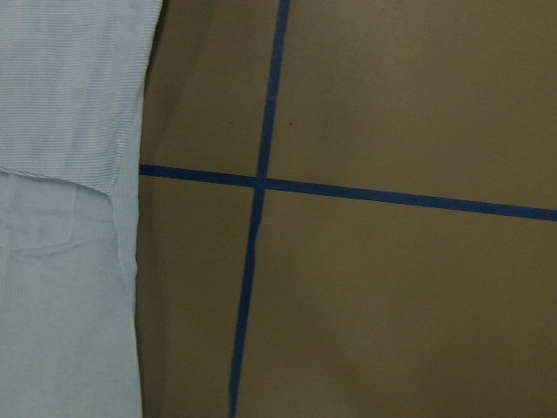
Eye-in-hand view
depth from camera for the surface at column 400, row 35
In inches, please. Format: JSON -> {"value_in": 14.2}
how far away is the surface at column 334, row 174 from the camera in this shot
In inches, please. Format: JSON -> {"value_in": 14.4}
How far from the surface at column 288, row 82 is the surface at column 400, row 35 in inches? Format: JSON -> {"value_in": 4.3}
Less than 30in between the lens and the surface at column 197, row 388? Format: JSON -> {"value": true}
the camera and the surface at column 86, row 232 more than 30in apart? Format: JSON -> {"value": false}
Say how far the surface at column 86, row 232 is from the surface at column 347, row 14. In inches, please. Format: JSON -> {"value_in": 12.2}
